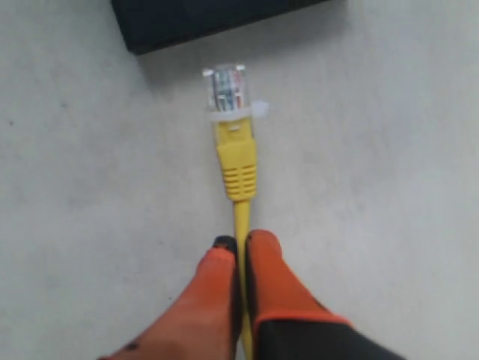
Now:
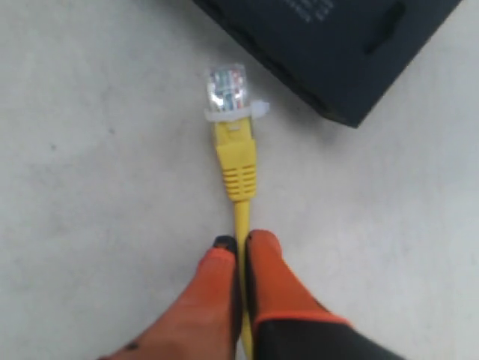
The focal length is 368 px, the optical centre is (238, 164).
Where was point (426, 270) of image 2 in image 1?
[381, 226]
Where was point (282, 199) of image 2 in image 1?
hidden
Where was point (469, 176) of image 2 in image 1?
[414, 132]
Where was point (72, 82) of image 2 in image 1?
[20, 59]
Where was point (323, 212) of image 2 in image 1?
[273, 173]
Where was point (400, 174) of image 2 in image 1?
[344, 133]
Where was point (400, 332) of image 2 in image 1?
[362, 288]
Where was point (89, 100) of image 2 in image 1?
[37, 76]
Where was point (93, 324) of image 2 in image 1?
[60, 289]
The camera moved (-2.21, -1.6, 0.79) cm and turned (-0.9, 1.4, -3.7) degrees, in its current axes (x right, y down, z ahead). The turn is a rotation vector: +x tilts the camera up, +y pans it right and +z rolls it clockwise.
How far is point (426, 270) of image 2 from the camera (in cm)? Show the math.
In image 1: (381, 226)
Lens distortion: small
Corrected for the turn = (381, 226) rotated by (0.9, -1.4, 3.7) degrees = (366, 228)
Parallax in x = 366 - 426 = -60 px
Pixels from centre = 366 - 238 = 128 px
Depth = (focal length * move right - pixels from centre * move ahead) / parallax = (368 * (-2.21) - 128 * 0.79) / (-60) = (-813.28 - 101.12) / (-60) = -914.4 / (-60) = 15.2 cm
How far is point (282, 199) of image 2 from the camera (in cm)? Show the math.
In image 1: hidden, so can't triangulate
Depth by eye ~ 13.5 cm
